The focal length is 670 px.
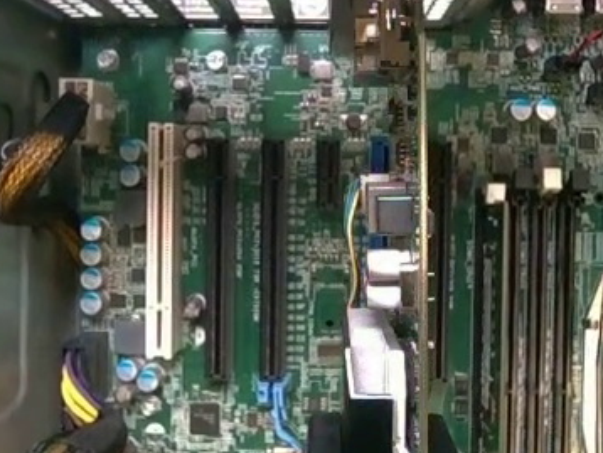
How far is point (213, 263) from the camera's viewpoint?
0.251 m

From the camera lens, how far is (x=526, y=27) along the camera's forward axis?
0.804 feet

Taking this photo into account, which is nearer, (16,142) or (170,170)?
(16,142)

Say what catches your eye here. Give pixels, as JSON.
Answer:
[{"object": "graphics card", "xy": [378, 364]}]

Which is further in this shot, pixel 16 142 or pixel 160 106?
pixel 160 106

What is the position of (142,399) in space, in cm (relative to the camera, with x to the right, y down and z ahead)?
(-6.1, 6.6, 26.0)

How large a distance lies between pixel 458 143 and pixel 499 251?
4.4cm

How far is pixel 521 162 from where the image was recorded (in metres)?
0.249

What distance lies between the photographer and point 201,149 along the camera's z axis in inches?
9.75

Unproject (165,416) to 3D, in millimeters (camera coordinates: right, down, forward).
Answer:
(-52, 73, 260)

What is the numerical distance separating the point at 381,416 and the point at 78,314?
0.581 ft

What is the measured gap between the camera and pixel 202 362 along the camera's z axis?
0.258 metres

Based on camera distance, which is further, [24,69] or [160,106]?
[160,106]

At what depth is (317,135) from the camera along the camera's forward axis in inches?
9.92

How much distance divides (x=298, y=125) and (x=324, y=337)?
0.268 ft

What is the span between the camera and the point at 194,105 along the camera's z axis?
9.95 inches

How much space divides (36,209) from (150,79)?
66mm

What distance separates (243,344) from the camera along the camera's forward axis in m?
0.258
